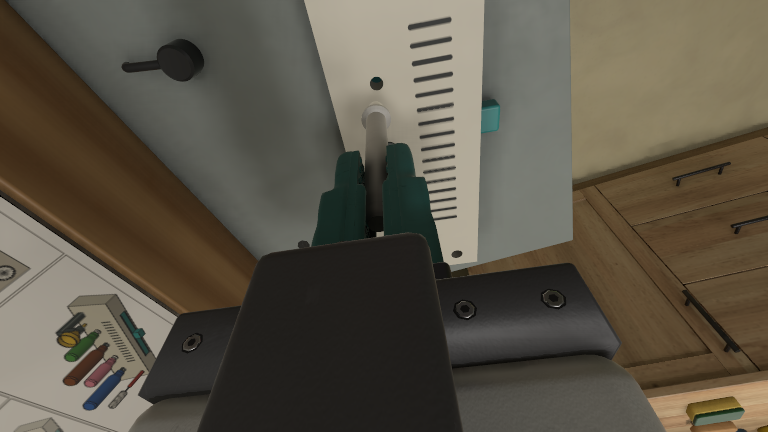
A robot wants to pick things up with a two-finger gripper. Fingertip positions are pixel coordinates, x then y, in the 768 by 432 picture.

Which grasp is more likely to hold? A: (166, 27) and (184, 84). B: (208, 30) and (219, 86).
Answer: A

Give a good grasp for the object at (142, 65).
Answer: [[160, 6], [187, 99]]

